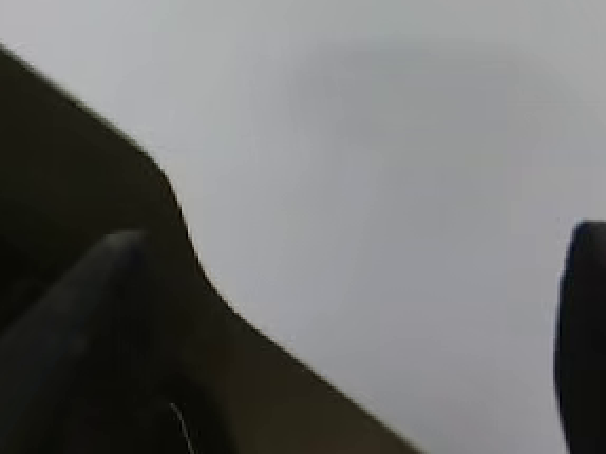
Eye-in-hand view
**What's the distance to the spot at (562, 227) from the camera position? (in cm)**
32 cm

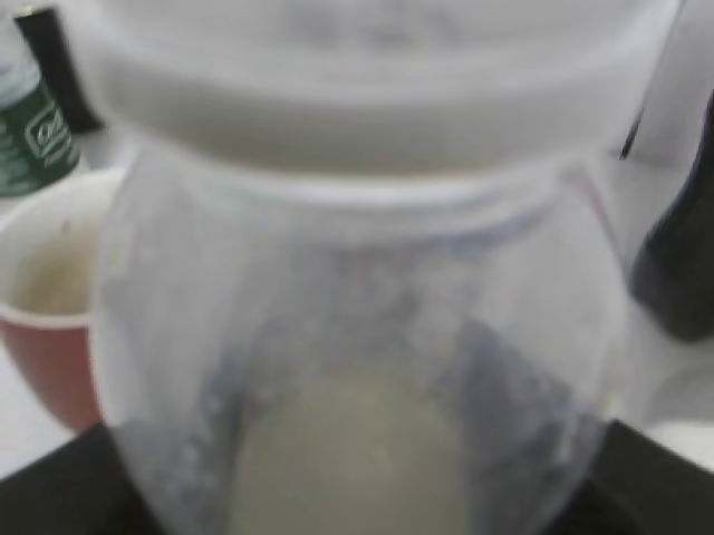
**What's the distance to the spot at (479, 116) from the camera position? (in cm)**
35 cm

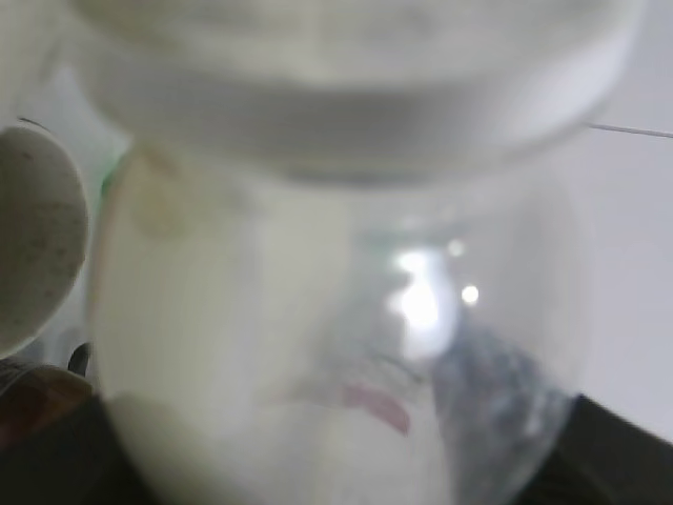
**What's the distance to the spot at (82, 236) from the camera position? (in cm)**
20 cm

